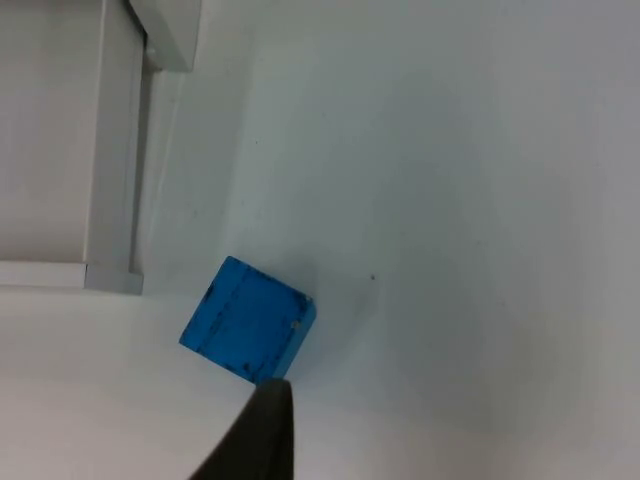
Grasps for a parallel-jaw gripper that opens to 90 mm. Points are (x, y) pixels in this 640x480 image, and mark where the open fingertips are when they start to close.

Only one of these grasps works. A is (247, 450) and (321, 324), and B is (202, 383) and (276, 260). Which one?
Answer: B

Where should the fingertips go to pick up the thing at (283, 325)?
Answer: [[197, 298], [315, 360]]

